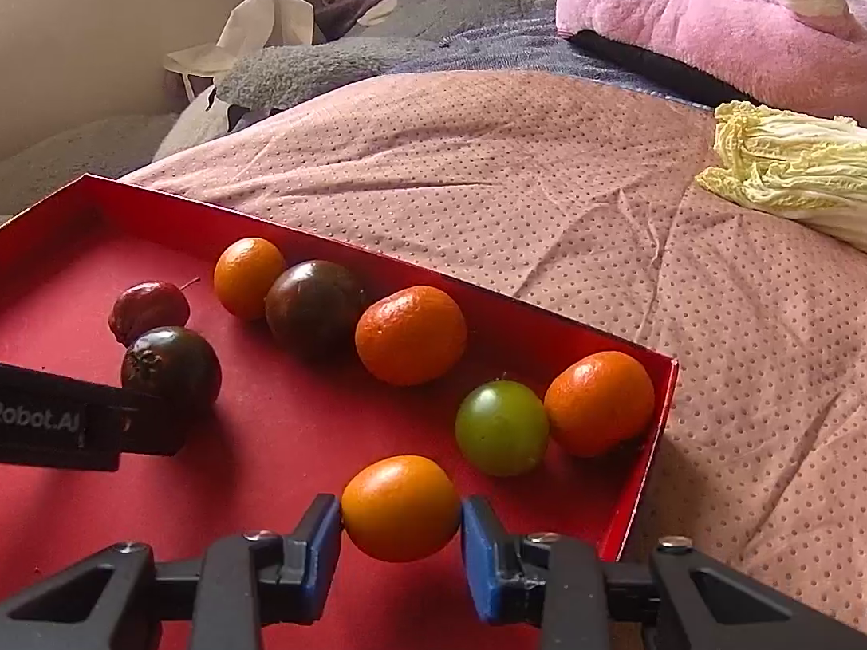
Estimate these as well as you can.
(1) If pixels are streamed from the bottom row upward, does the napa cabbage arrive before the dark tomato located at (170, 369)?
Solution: no
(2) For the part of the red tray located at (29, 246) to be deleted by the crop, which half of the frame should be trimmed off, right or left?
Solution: left
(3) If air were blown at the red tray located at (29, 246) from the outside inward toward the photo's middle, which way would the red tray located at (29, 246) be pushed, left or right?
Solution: right
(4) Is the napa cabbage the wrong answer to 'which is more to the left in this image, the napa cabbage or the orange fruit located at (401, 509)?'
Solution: yes
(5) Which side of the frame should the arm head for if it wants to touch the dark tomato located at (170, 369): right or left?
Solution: left
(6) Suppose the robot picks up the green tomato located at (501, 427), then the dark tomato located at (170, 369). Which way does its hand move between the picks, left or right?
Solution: left
